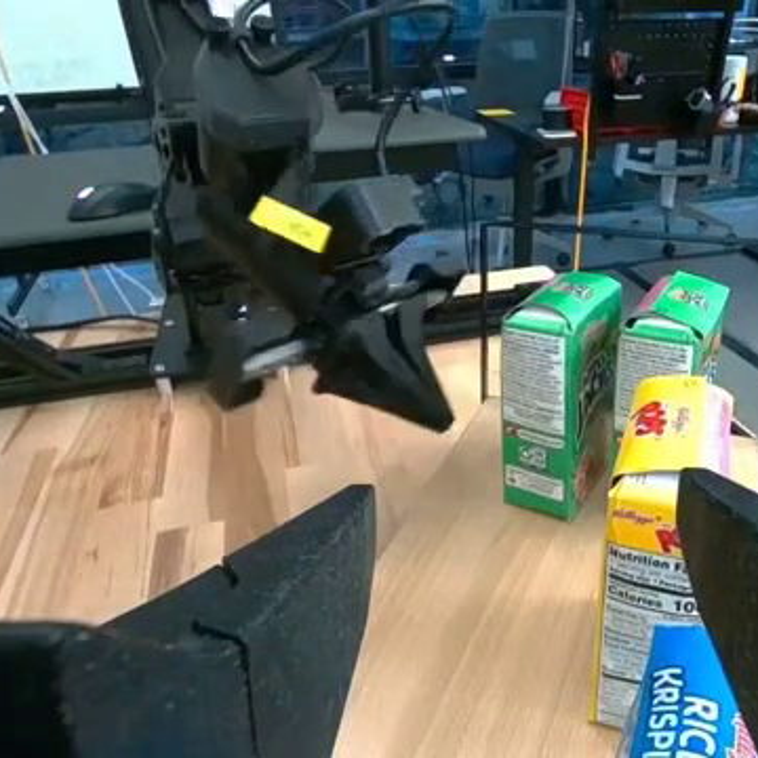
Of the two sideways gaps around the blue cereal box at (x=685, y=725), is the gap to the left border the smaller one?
No.
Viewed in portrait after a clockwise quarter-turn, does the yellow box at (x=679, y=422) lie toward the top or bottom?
Bottom.
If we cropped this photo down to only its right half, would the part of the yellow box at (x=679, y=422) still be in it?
Yes.
